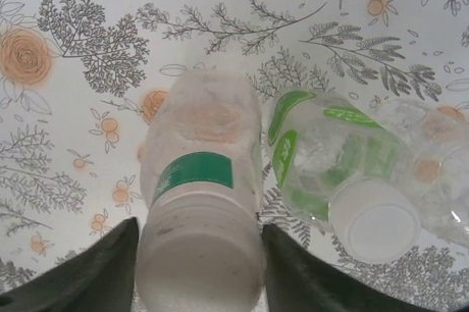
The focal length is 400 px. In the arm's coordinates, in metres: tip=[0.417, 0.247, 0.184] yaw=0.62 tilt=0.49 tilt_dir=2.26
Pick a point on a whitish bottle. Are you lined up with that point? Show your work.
Whitish bottle: pixel (194, 170)
Going straight down, the gripper lands at: (199, 228)
Offset right in the picture ≈ -0.002 m
Offset up in the picture ≈ 0.020 m
Picture right, in the arm's axes = (cos(yaw), sin(yaw)) = (cos(0.62), sin(0.62)) = (0.814, 0.581)
Picture up, in the arm's axes = (-sin(yaw), cos(yaw)) = (-0.581, 0.814)
Move = offset right * picture right + offset up * picture up = -0.002 * (0.814, 0.581) + 0.020 * (-0.581, 0.814) = (-0.013, 0.015) m
Goal = tip + move = (0.417, 0.247) + (-0.013, 0.015) = (0.404, 0.262) m
Distance to move = sqrt((-0.013)^2 + 0.015^2) = 0.01985 m
Lined up (within 0.02 m)? 0.01985 < 0.02, so yes
